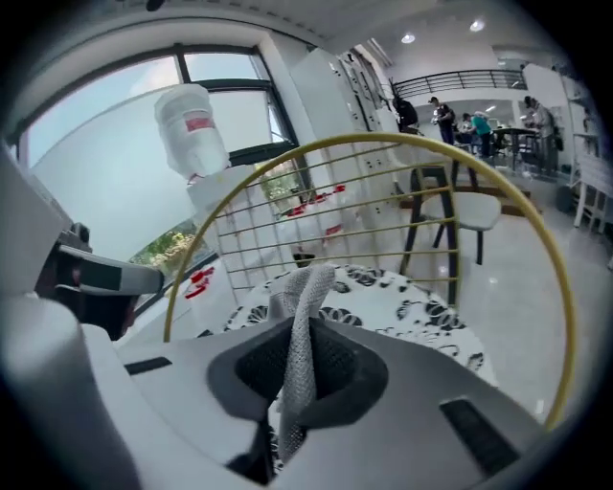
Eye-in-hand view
- closest to lens, the cloth near [305, 315] or the seat near [403, 307]: the cloth
- farther target (point [381, 259], point [367, 212]): point [367, 212]
- camera depth of point [218, 292]: 57.8 cm
- closest to lens, point [418, 220] or point [249, 319]: point [249, 319]
- point [277, 262] distance to camera: 74.3 cm
- camera-to-point [291, 334] distance: 9.1 cm
